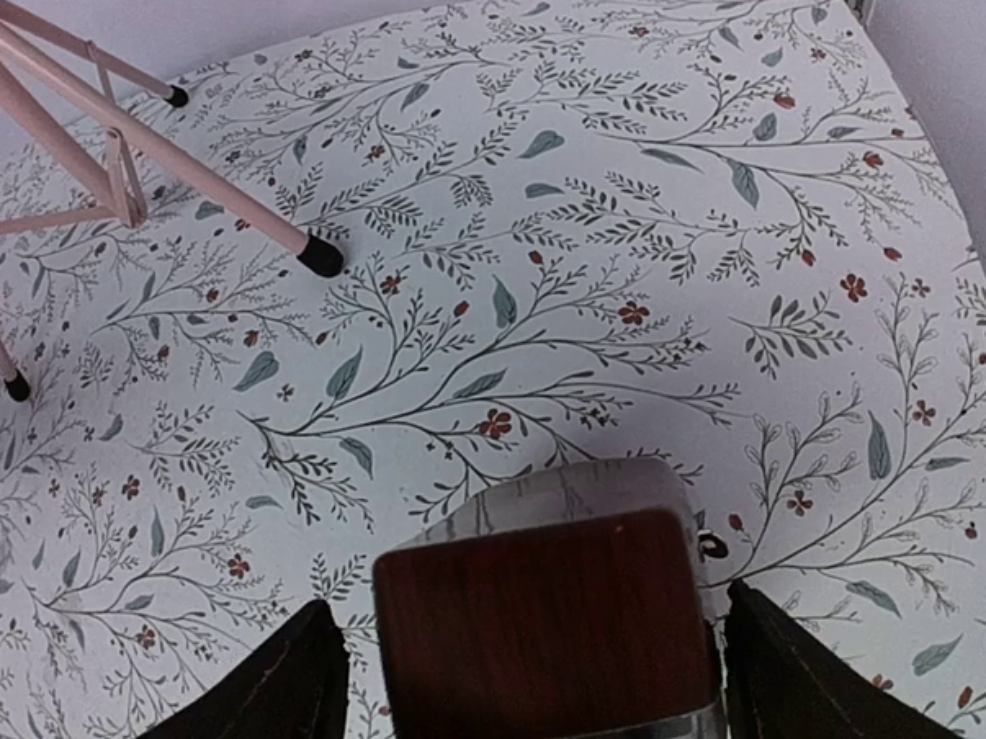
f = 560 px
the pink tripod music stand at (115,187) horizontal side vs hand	left
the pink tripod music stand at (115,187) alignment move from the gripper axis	25.5 centimeters left, 5.9 centimeters up
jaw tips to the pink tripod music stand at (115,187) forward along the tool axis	22.6 centimeters
